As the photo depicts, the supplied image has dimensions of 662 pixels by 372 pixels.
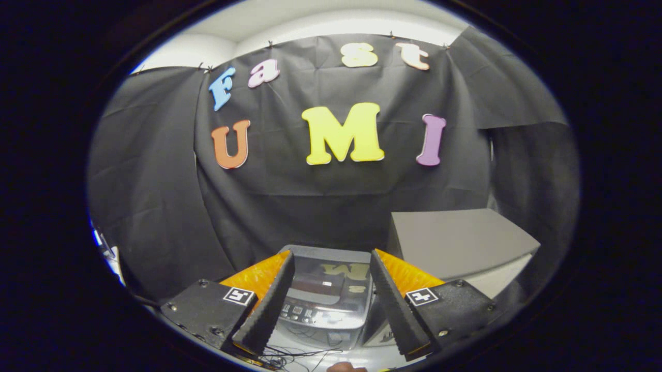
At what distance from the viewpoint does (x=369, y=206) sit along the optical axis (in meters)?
0.613

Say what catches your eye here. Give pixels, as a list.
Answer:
- grey box-like cabinet (455, 243)
- small grey washing machine (331, 294)
- black cloth wall (155, 206)

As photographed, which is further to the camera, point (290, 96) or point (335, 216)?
point (335, 216)

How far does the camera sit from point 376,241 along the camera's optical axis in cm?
64.5

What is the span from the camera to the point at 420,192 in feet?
1.891

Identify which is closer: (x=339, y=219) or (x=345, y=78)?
(x=345, y=78)

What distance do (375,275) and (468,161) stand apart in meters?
0.663

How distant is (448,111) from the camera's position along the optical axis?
0.464m

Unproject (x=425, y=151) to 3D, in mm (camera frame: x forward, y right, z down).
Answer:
(526, 325, -152)

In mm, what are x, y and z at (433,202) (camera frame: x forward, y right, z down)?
(579, 389, 63)

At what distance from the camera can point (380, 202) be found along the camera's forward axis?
603 millimetres

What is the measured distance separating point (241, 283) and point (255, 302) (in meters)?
0.025

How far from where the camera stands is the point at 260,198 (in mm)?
667

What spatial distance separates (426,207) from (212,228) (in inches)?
46.91

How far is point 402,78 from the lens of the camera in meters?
0.437

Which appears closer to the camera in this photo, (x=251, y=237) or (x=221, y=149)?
(x=221, y=149)

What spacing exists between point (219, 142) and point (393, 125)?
72.8 centimetres

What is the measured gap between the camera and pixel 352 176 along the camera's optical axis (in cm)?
58.1
